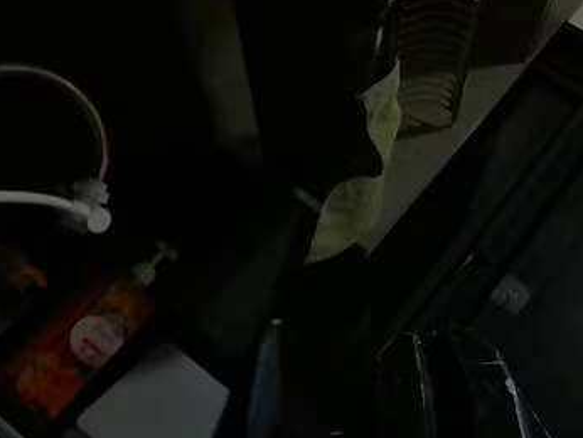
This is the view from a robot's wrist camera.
camera range to the spot at pixel [548, 192] ... 110.0 cm
the spot at pixel [558, 287] range from camera ... 104.2 cm
which nearer the spot at pixel [240, 140] vs the spot at pixel [154, 304] ... the spot at pixel [154, 304]
